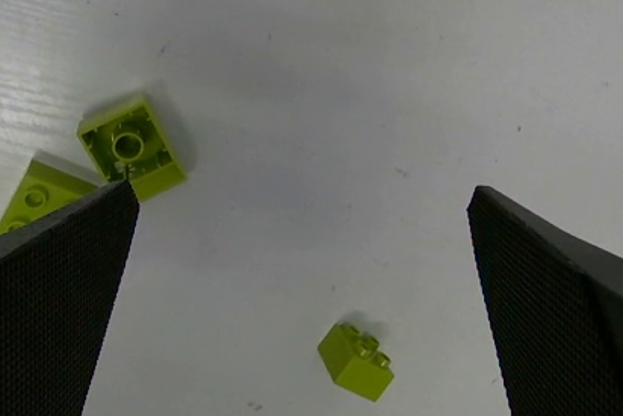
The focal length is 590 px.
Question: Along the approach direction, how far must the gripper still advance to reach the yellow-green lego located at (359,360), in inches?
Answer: 0.9

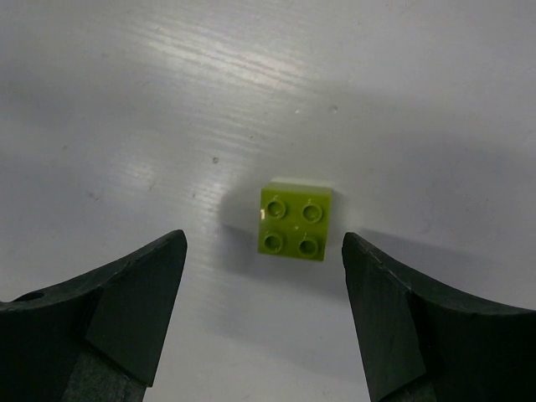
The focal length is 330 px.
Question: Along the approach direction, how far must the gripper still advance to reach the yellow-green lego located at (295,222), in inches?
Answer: 0.3

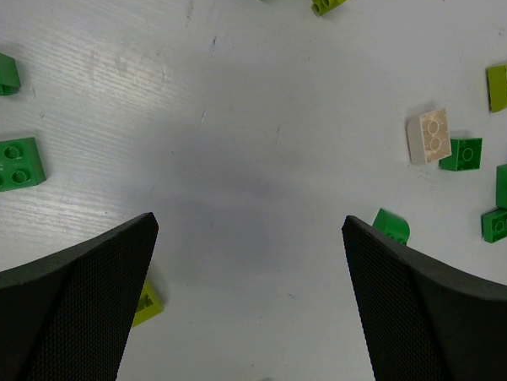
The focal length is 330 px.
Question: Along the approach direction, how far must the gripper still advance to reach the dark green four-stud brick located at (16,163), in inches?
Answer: 2.4

